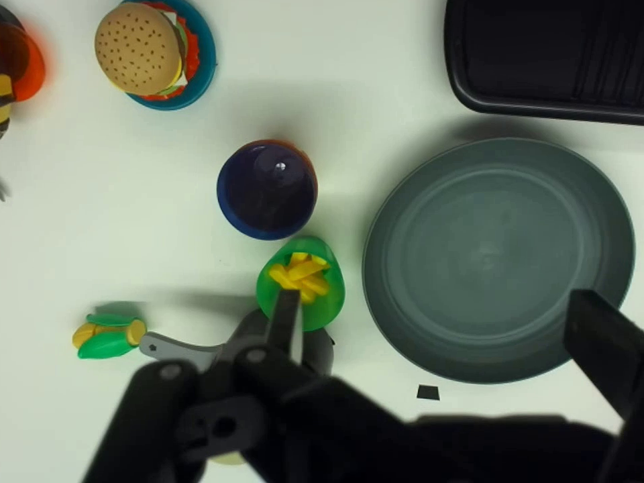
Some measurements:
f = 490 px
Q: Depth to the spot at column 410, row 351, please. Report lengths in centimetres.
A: 49.8 cm
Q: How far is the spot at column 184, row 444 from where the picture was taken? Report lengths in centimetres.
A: 10.3 cm
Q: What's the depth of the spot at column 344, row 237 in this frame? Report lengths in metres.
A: 0.489 m
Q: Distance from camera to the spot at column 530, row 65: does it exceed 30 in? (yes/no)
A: no
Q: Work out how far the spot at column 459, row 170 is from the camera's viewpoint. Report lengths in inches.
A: 17.5 in
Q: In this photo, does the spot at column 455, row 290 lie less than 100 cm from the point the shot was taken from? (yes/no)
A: yes
